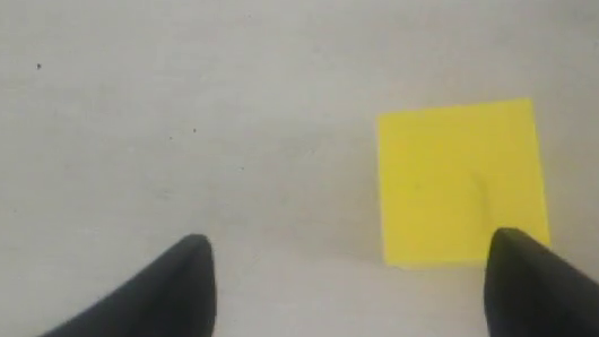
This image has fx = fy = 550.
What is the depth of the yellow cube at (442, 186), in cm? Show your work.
Physical size ~ 6.2 cm
Endpoints: (380, 193), (541, 176)
Apparent size = sqrt((541 - 380)**2 + (193 - 176)**2) = 162 px
Depth = focal length * physical size / apparent size = 550 * 6.2 / 162 = 21.0 cm
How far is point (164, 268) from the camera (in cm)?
10.3
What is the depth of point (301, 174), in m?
0.297
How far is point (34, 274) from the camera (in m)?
0.313
